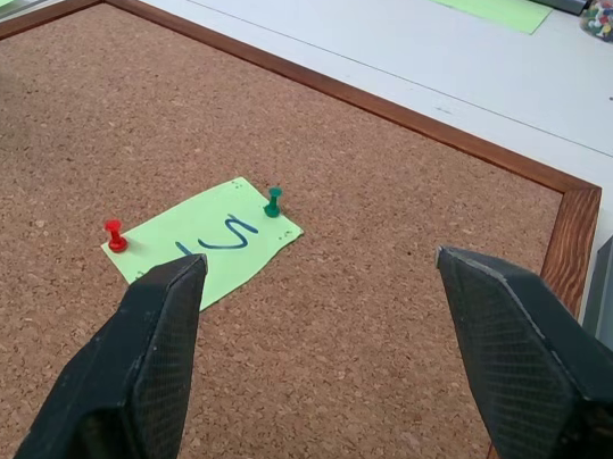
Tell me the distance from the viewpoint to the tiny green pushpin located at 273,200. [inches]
8.2 in
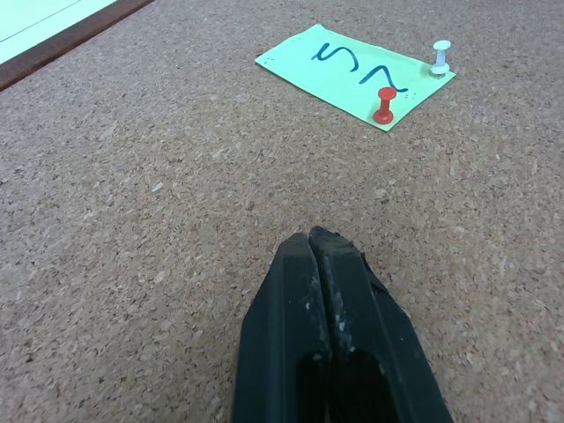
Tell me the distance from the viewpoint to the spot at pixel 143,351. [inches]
3.6 in
